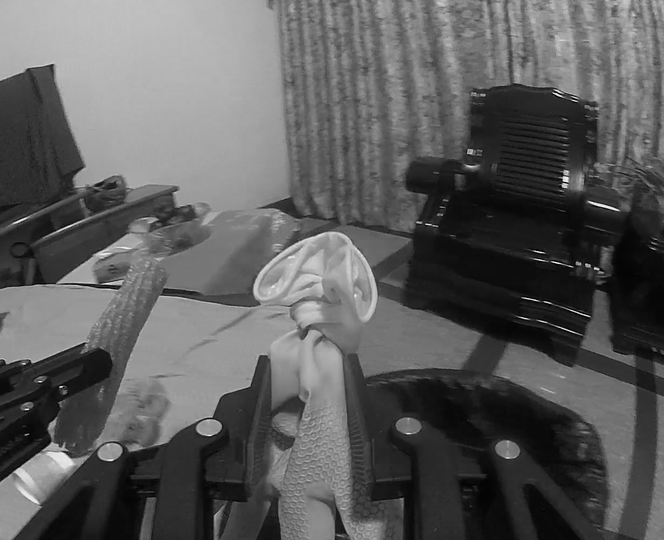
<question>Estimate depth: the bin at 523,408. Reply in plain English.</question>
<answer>The estimated depth of the bin at 523,408 from the camera is 28.9 cm.</answer>
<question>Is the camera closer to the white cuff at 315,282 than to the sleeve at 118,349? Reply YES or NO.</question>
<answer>YES</answer>
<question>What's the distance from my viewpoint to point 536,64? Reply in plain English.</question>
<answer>The photo places point 536,64 at a depth of 123.4 cm.</answer>
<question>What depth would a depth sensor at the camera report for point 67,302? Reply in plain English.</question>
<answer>Point 67,302 appears at a camera distance of 63.2 cm.</answer>
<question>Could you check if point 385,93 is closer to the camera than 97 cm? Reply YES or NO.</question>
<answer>NO</answer>
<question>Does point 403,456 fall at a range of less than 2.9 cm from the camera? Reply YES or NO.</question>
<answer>NO</answer>
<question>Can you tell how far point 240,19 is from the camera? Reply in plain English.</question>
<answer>The photo places point 240,19 at a depth of 192.5 cm.</answer>
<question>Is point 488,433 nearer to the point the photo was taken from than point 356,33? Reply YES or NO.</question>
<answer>YES</answer>
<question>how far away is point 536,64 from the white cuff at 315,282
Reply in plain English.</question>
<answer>As the crow flies, the white cuff at 315,282 to point 536,64 is 188.9 cm.</answer>
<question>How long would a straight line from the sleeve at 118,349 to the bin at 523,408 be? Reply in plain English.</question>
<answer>The segment joining the sleeve at 118,349 and the bin at 523,408 has a length of 36.8 cm.</answer>
